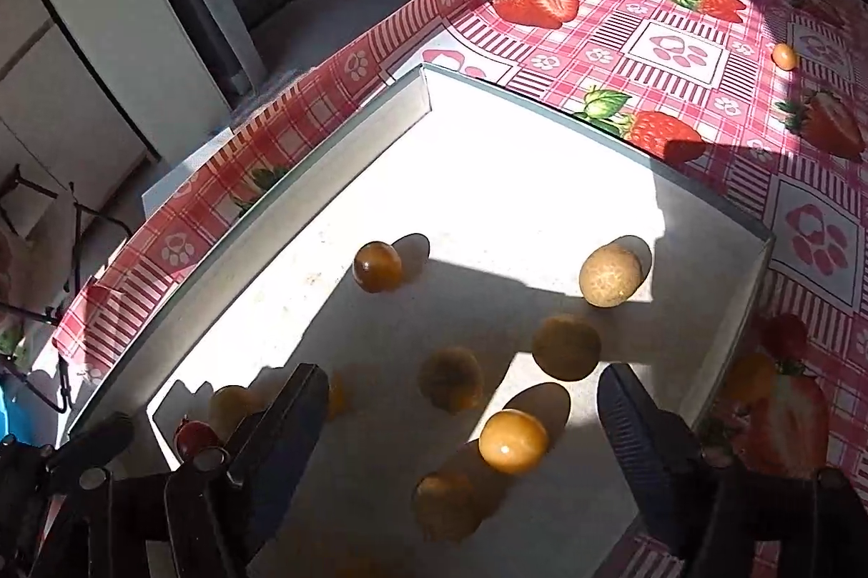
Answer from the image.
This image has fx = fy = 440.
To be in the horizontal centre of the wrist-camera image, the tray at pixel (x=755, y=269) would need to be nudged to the left.
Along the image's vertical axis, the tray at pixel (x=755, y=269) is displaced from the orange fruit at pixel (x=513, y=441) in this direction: up.
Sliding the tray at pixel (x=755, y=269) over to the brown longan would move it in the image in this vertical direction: down.
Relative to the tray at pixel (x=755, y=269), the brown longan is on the left in the image.
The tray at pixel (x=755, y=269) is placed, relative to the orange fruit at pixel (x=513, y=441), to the right in this shot.
